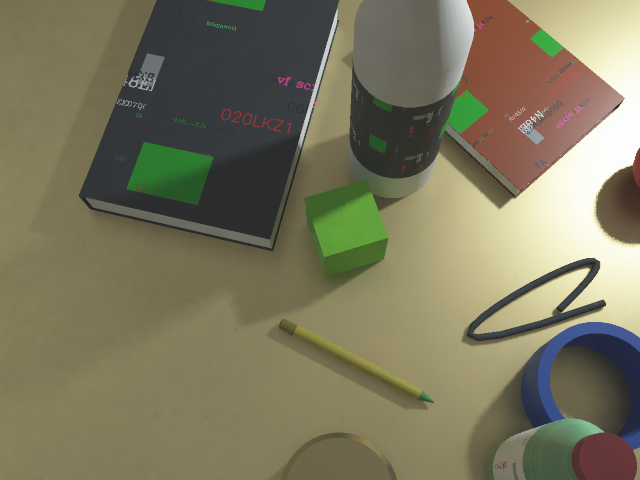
(1) Guess how far the cube at (346, 227) is from the lens.
A. 54 cm
B. 158 cm
C. 92 cm
D. 271 cm
Solution: A
(2) In this picture, how far from the camera is the book at (523, 97)?
A. 93 cm
B. 62 cm
Solution: B
(3) Can you tell if the spot at pixel (147, 179) is closer to the camera than the spot at pixel (568, 425)?
A. No
B. Yes
Solution: A
(4) Camera distance of the spot at pixel (567, 36)?
A. 124 cm
B. 35 cm
C. 234 cm
D. 66 cm
Solution: D
